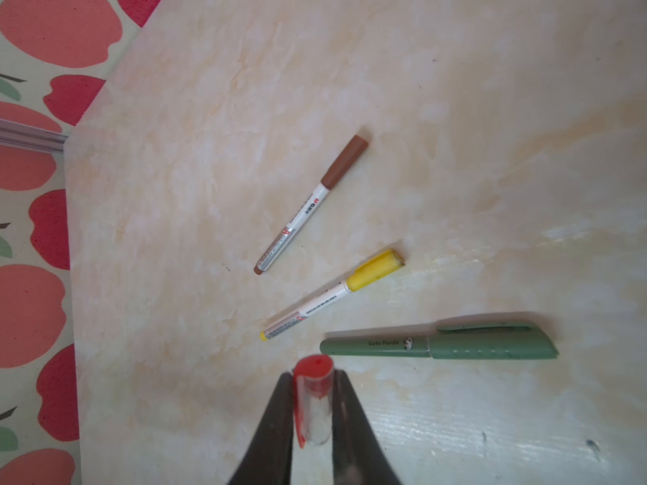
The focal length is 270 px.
**Question:** Identify the one closer to the camera: the red pen cap located at (314, 369) or the green pen.
**Answer:** The red pen cap.

**Question:** how long is the green pen actually, not in the image
(Unit: centimetres)
**Answer:** Roughly 13.4 cm.

